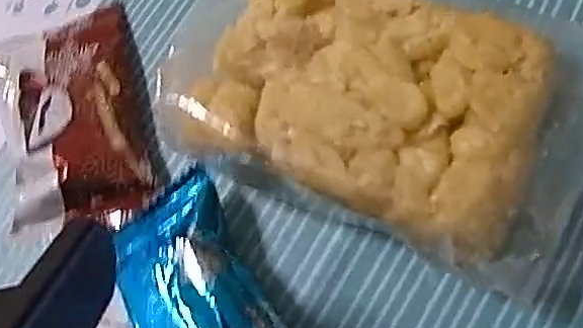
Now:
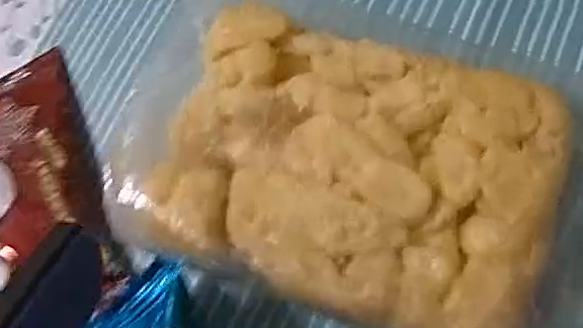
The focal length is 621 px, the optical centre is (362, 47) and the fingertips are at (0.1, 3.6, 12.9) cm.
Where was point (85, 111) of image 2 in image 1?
[141, 52]
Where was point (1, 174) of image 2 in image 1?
[61, 98]
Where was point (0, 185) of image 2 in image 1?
[59, 107]
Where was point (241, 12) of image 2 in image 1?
out of view
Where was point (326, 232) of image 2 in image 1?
[336, 129]
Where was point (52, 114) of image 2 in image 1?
[110, 52]
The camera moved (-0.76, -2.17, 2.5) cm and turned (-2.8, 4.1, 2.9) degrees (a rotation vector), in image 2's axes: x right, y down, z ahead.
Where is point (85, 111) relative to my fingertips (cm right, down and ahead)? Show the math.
In image 1: (141, 52)
Lens distortion: large, but it mostly cancels out here
Without the rotation = (141, 52) rotated by (2.8, -4.1, -2.9) degrees = (89, 34)
Shift in y = 34 - 111 = -77 px
Pixels from centre = 34 - 47 = -13 px
Depth = (focal length × move down - pixels from centre × move ahead) / shift = (621 × (-2.17) - (-13) × 2.5) / (-77) = (-1347.57 - (-32.5)) / (-77) = -1315.07 / (-77) = 17.1 cm
Right of the camera ≈ -8.2 cm
Down from the camera ≈ 1.9 cm
Offset = (right, down, depth) - fingertips = (-8.2, 1.9, 17.1) - (0.1, 3.6, 12.9) = (-8.3, -1.7, 4.2) cm
Would closing now pinch that exact spot? no
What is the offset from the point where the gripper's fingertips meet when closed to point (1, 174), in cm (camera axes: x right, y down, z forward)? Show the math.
In image 1: (61, 98)
Lens distortion: too large to triangulate
Depth ≈ 14.2 cm
Right of the camera ≈ -9.6 cm
Down from the camera ≈ 3.4 cm
Offset = (right, down, depth) - fingertips = (-9.6, 3.4, 14.2) - (0.1, 3.6, 12.9) = (-9.7, -0.2, 1.3) cm
Would closing now pinch that exact spot? no
